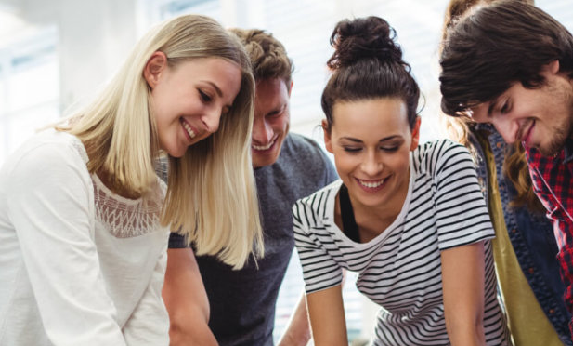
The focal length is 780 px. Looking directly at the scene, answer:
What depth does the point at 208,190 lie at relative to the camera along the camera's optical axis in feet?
5.44

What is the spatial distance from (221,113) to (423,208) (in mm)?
455

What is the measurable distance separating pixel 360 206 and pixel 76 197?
0.64 meters

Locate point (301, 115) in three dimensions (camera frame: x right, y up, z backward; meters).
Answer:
(0.10, 0.40, -5.53)

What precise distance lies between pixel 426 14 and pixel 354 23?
3481mm

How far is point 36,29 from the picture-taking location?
22.6ft

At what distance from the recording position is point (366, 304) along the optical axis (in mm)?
5049

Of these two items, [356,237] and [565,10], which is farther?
[565,10]

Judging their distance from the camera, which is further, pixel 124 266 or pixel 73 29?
pixel 73 29

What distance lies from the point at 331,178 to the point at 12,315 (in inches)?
49.4

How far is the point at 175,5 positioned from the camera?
21.2 ft

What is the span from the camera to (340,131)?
1595mm

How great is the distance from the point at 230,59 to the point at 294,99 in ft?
13.6

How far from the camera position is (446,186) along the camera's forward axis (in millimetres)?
1582

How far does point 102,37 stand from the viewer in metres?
6.34

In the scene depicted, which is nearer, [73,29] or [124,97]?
[124,97]

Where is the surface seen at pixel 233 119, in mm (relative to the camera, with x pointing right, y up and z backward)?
(-114, 115, -1683)

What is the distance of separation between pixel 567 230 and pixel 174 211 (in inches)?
30.4

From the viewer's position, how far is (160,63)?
4.85ft

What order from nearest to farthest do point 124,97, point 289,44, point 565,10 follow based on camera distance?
point 124,97, point 565,10, point 289,44

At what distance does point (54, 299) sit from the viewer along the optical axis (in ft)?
3.77

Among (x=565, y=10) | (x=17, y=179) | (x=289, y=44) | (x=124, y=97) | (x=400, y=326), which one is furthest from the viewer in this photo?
(x=289, y=44)

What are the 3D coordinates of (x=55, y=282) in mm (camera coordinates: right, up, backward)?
(-343, -162, -1148)
